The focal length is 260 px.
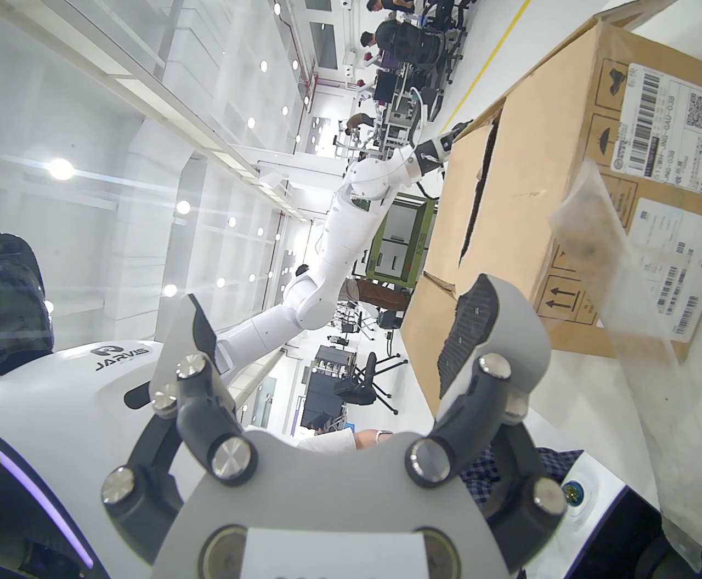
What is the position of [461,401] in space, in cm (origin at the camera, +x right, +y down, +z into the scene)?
(3.2, 3.3, 6.8)

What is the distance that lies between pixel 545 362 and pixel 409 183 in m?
0.49

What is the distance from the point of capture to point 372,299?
3.19 m

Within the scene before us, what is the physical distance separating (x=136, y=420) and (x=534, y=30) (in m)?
2.63

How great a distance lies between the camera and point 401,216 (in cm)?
195.3

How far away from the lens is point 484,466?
0.63 m

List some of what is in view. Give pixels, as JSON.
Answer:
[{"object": "box", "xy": [521, 165]}, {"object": "clear plastic film", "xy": [609, 257]}]

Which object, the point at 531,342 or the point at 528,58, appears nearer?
the point at 531,342

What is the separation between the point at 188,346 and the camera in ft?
0.29

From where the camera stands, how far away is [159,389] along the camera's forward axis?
0.256ft

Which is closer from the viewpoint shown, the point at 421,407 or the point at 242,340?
the point at 242,340

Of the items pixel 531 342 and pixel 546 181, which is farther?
pixel 546 181

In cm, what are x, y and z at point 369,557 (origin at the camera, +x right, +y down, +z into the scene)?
(0.5, 5.1, 4.3)

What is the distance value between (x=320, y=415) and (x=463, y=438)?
4.46 meters

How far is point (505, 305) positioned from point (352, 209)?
1.523 feet

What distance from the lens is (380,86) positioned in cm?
377.0

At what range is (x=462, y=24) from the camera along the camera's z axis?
3.02 meters

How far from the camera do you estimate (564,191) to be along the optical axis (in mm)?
168
